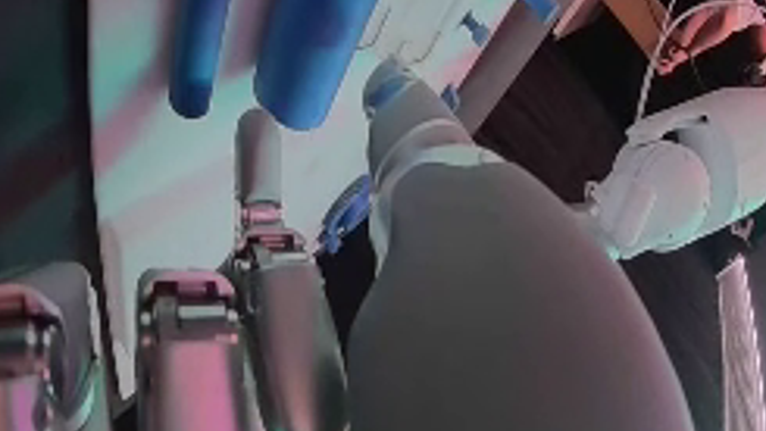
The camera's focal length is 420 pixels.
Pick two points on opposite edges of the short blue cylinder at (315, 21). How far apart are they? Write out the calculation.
True size: about 3.0 cm
Opposite edges: (274, 7), (360, 36)
Size in pixels = sqrt((360 - 274)^2 + (36 - 7)^2) = 91 px
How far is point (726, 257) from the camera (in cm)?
234.0
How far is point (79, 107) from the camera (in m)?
0.11
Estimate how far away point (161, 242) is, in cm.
19.7
